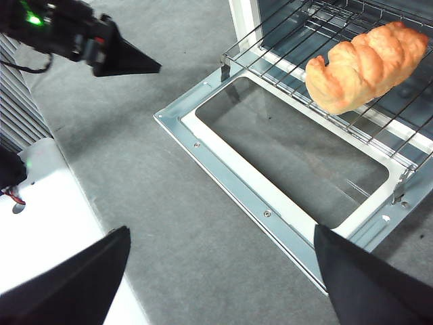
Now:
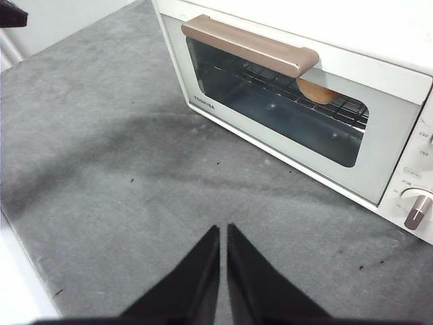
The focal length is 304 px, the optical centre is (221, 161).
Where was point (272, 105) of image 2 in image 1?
hidden
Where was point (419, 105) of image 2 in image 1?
out of view
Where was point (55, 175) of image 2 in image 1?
[109, 121]
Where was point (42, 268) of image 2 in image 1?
[97, 207]
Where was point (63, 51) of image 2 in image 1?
out of view
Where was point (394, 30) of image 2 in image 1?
out of view
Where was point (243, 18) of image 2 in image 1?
out of view
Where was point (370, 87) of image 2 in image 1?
out of view
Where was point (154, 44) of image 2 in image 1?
out of view
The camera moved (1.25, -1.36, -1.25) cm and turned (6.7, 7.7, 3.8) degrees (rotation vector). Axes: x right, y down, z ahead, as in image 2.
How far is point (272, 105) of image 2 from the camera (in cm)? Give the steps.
In image 1: hidden, so can't triangulate
Estimated depth ≈ 44.7 cm
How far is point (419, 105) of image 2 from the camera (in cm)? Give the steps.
In image 1: out of view, so can't triangulate
Estimated depth ≈ 20.8 cm
